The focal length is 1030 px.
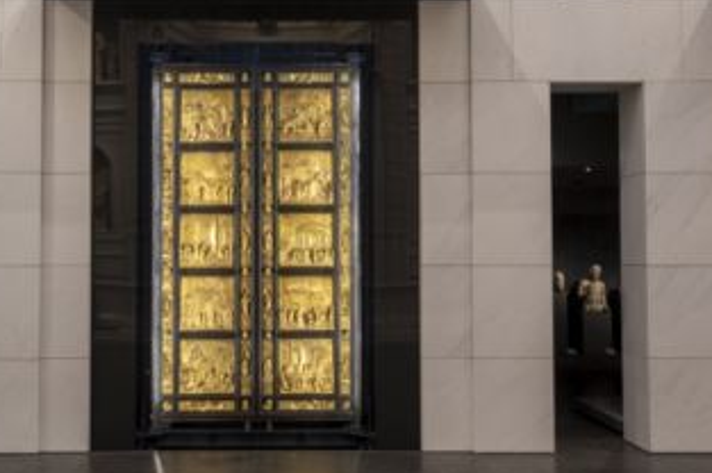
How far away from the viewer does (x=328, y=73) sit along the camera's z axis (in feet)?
34.9

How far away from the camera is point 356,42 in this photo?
10.5m

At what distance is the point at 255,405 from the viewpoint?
34.4 ft

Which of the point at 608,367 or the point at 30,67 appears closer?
the point at 30,67

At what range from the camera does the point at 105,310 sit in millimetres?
10048

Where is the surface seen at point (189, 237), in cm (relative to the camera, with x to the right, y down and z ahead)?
(-172, 1, 1050)

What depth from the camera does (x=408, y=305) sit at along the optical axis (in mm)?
10340

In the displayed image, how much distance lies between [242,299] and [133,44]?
281cm

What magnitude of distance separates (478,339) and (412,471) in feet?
5.61

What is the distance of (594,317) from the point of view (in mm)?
15281

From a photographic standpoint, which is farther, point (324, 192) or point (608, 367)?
point (608, 367)

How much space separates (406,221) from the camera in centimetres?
1039

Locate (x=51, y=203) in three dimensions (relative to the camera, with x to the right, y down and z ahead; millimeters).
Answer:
(-3042, -328, 10044)

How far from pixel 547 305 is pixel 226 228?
3315 mm

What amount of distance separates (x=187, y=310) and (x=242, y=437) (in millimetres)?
1403

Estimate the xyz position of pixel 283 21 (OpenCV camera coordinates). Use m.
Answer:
(-0.75, -2.18, 10.42)

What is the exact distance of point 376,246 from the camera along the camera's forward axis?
1035 centimetres

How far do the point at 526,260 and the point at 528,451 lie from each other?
6.16ft

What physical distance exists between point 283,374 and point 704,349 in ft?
13.8

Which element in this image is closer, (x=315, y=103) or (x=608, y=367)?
(x=315, y=103)

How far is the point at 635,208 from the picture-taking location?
10863 mm
